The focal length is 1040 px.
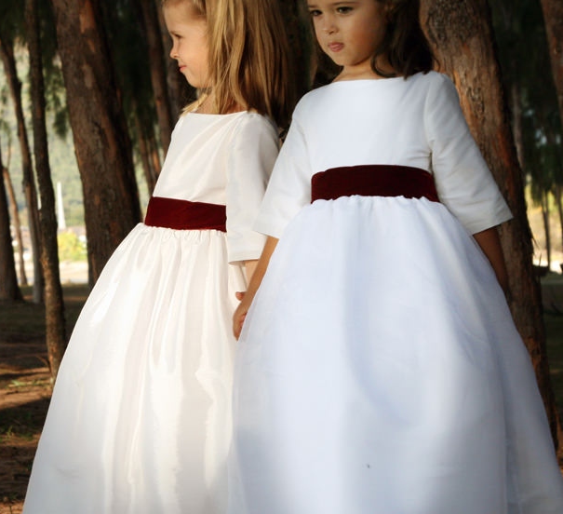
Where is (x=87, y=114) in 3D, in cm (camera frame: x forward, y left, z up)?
(557, 105, 77)

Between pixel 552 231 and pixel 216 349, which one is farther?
pixel 552 231

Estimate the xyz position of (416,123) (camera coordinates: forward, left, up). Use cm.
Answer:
(251, -33, 32)

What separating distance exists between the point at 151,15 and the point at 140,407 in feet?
36.5

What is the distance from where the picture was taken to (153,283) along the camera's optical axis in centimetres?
271

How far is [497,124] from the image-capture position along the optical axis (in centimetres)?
459

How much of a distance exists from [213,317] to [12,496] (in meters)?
1.92

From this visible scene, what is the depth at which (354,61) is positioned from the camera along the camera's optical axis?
2577mm

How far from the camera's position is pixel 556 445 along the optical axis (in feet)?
16.6

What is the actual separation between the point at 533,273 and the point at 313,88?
96.6 inches

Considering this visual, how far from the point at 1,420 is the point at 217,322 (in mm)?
3964

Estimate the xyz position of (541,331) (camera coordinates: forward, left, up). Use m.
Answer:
(4.88, -1.22, -0.35)

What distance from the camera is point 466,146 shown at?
8.26 ft

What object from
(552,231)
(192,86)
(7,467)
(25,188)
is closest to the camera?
(192,86)

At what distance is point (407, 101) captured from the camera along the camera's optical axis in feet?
8.23

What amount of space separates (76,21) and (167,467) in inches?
144

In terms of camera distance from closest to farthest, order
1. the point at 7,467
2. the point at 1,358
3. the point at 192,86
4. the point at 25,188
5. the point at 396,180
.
the point at 396,180 < the point at 192,86 < the point at 7,467 < the point at 1,358 < the point at 25,188

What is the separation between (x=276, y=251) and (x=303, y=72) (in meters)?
2.01

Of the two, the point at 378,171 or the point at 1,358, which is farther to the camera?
the point at 1,358

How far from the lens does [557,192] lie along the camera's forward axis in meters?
27.6

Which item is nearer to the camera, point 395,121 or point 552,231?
point 395,121

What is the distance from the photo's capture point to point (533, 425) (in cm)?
236

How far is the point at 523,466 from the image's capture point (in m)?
2.34
